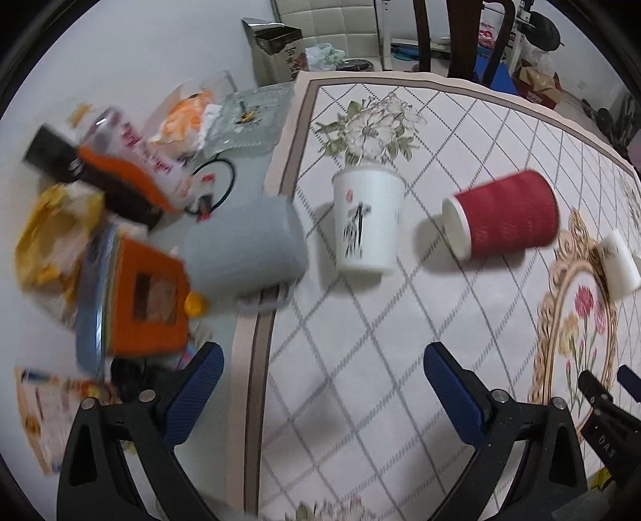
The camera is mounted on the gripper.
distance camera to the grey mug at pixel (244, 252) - 19.3 centimetres.
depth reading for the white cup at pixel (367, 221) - 19.6 centimetres.
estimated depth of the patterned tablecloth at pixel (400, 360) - 22.0 centimetres.
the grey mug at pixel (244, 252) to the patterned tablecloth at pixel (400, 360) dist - 17.5 centimetres.
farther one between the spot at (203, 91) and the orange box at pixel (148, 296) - The spot at (203, 91).
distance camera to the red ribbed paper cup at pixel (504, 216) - 16.7 centimetres.
